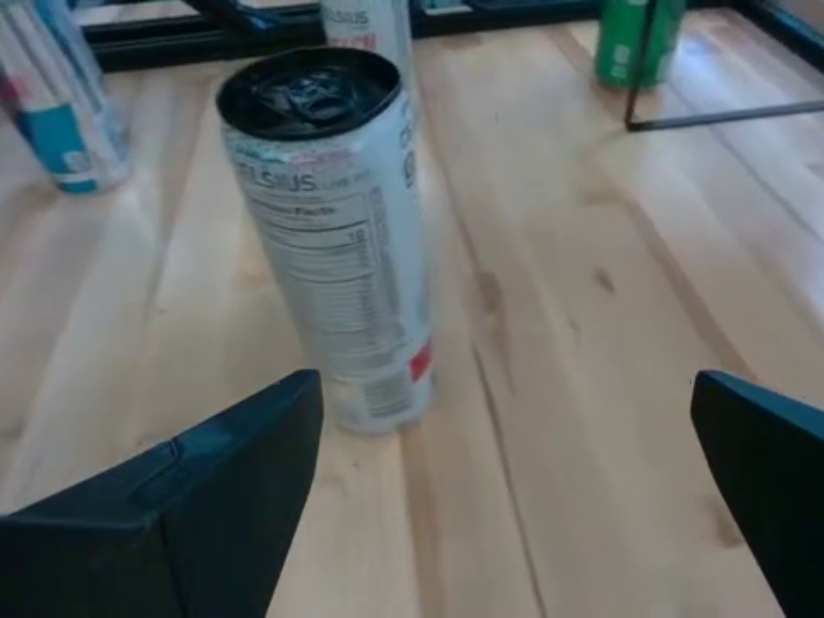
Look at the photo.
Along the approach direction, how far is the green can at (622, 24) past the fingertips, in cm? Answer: Looks like 38.2 centimetres.
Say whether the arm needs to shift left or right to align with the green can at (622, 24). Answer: Right for the green can at (622, 24).
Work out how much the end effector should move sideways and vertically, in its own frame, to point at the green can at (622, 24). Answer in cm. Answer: Go 10.6 centimetres right and 10.9 centimetres up.
